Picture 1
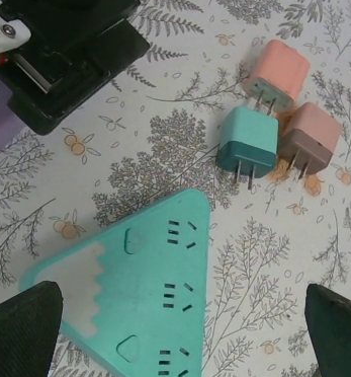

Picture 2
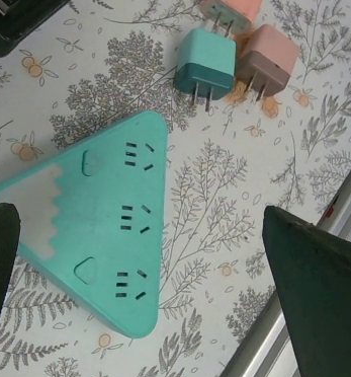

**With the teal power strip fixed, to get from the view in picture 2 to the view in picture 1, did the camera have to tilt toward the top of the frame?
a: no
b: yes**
b

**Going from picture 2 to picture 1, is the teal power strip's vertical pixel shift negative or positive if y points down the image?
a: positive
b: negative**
a

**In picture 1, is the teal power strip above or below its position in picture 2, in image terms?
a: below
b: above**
a

